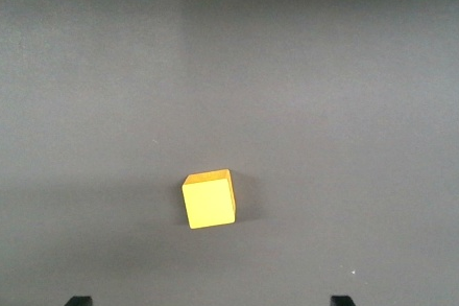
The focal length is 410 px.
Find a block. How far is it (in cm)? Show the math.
Position in the image: (208, 198)
Opposite edges: (184, 202), (233, 195)
Span in the image = sqrt((233 - 184)^2 + (202 - 195)^2) = 49 px
Real span: about 5.3 cm
Distance = focal length * real span / span in the image = 410 * 5.3 / 49 = 44.3 cm
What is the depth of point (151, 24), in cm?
44.9
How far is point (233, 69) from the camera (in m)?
0.457
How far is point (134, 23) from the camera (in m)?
0.449
